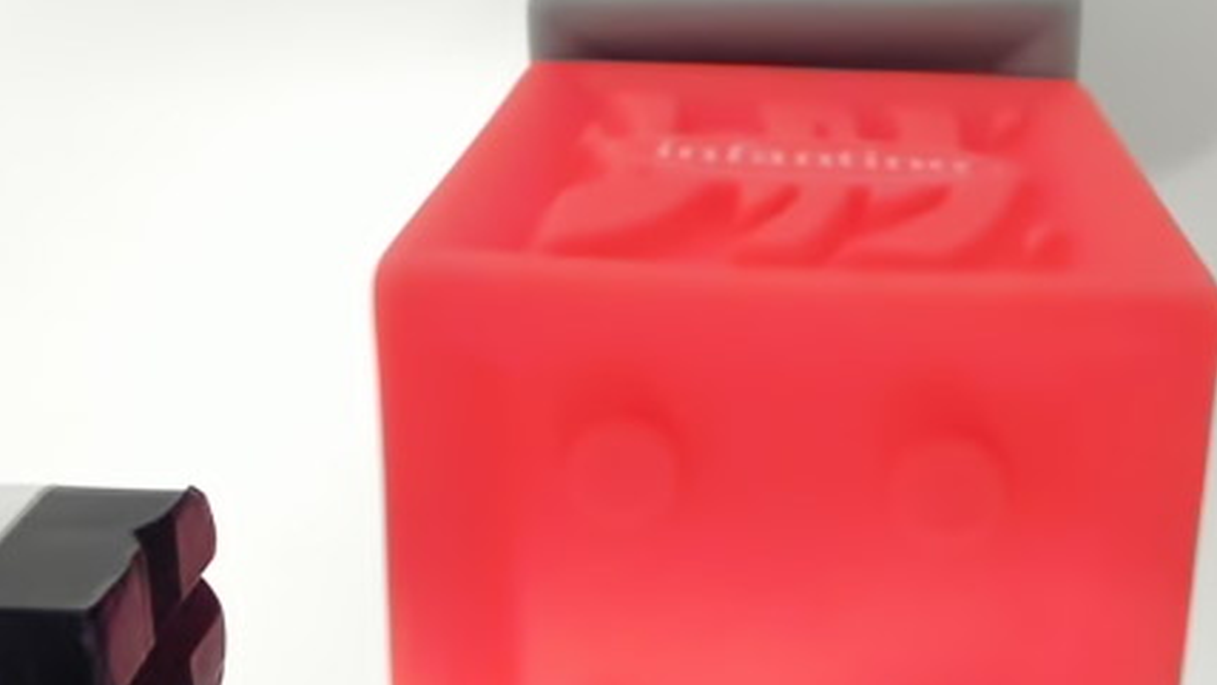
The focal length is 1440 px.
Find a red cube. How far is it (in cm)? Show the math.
Position in the image: (797, 379)
Endpoints: (388, 447), (1204, 447)
Size in pixels = 1204 - 388 = 816 px
Actual size: about 5.4 cm
Distance from the camera = focal length * actual size / size in pixels = 1440 * 5.4 / 816 = 9.5 cm
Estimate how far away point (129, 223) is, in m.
0.20
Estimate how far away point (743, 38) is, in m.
0.14
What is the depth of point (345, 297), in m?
0.21
